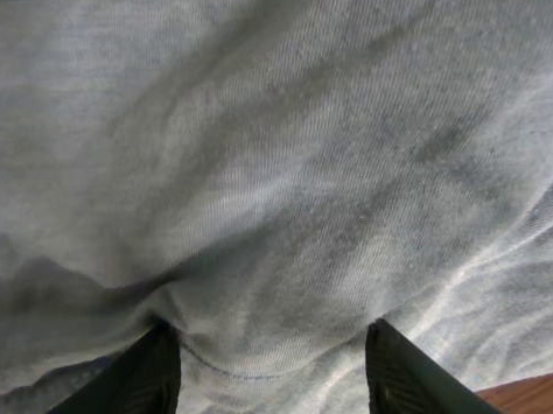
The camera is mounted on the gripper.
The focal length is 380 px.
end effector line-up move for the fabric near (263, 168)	Left: 0.1 centimetres, then up: 4.7 centimetres
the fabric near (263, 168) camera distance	7.1 centimetres
